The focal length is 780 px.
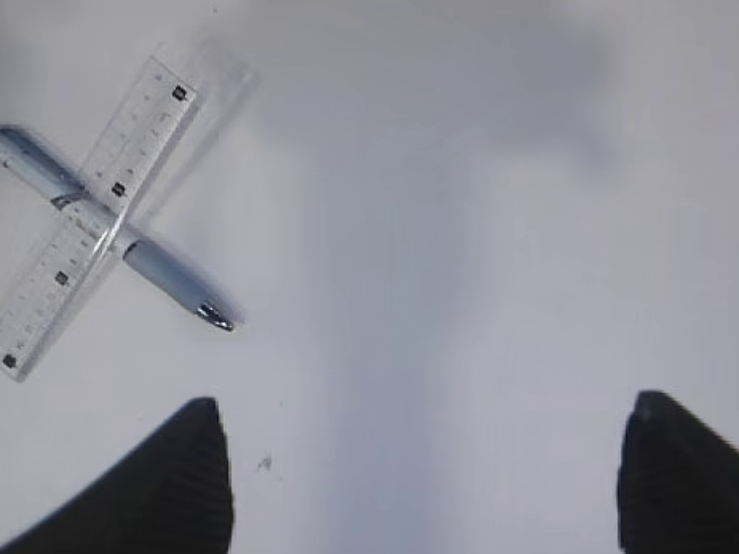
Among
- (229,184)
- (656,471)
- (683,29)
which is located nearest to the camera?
(656,471)

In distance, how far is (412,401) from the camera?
33.5cm

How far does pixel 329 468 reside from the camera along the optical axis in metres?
0.346

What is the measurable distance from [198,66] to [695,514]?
29.8cm

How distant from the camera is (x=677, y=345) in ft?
1.018

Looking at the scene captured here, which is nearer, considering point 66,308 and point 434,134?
point 434,134

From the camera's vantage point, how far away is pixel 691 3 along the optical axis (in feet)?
0.973

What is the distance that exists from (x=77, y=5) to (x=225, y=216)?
0.112m

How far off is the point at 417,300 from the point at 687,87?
0.454 feet

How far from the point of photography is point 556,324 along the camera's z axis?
32.0 cm

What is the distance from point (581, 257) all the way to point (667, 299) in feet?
0.125

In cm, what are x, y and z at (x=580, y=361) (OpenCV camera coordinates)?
(8.7, 3.5, 31.9)

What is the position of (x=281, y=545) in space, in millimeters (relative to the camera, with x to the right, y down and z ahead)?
(-38, 118, 354)

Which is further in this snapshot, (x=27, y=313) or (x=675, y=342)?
(x=27, y=313)

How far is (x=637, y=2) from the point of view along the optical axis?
30.1 cm

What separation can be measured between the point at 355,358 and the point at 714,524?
0.258 meters

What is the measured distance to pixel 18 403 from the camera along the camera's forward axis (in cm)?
37.2

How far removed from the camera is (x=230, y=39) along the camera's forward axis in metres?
0.336

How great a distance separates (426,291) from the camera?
1.080ft

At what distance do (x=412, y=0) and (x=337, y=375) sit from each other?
0.528 feet

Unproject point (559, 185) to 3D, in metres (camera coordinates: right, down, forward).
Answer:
(0.077, -0.037, 0.314)

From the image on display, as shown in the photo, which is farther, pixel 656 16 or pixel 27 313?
pixel 27 313

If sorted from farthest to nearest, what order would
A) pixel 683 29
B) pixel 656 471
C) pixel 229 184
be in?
1. pixel 229 184
2. pixel 683 29
3. pixel 656 471
